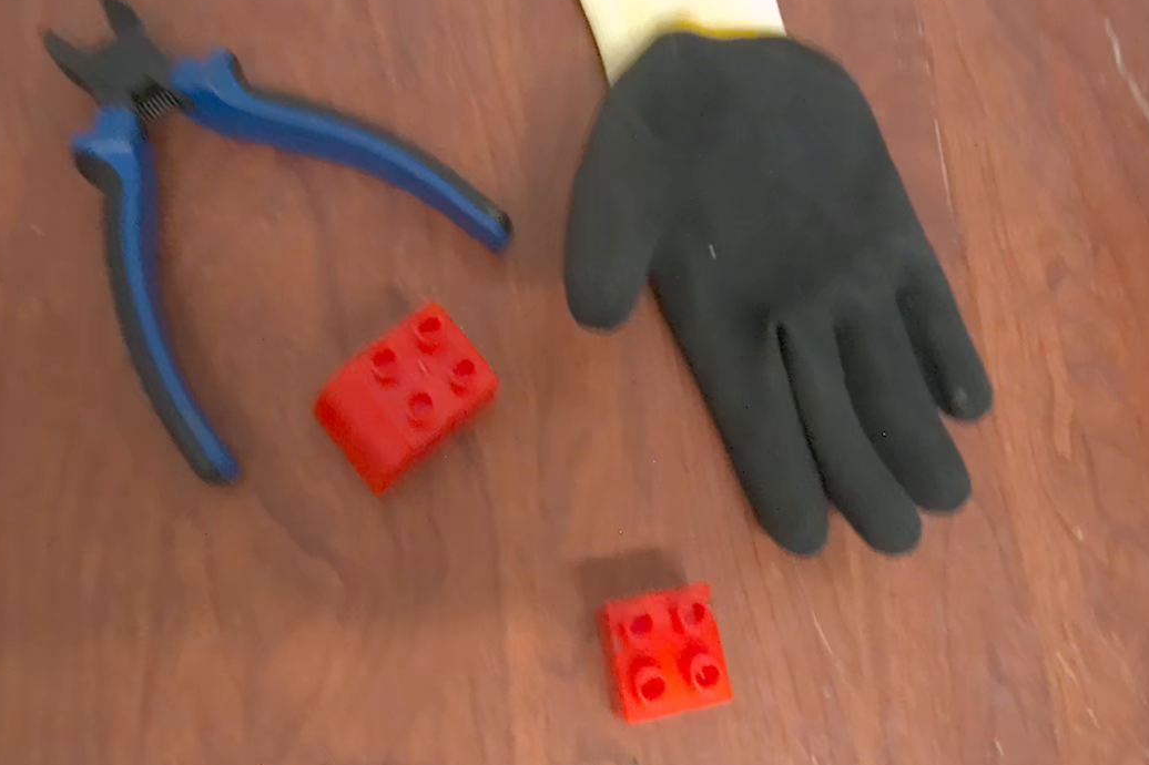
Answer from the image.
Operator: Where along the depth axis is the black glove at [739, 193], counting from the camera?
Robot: ~24.8 centimeters
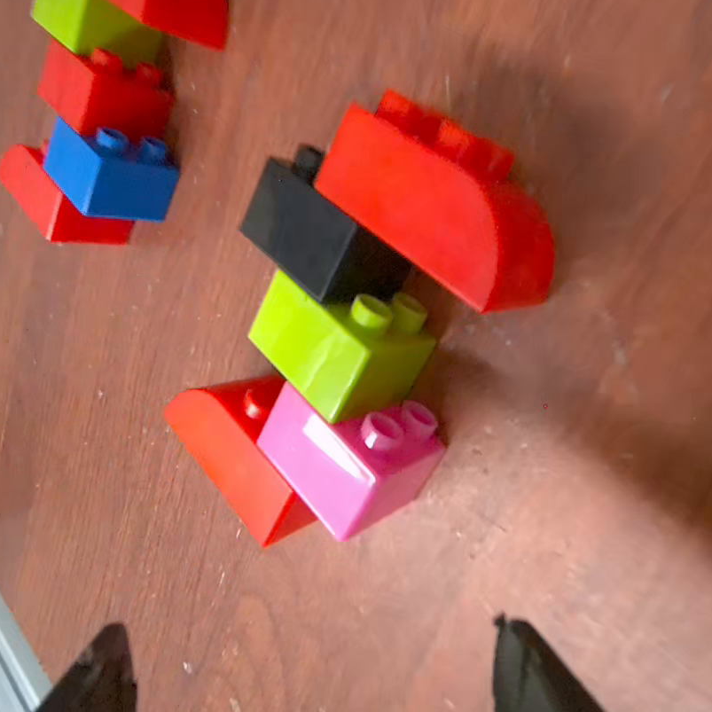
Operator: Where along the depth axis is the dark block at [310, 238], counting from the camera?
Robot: ~13.7 centimeters
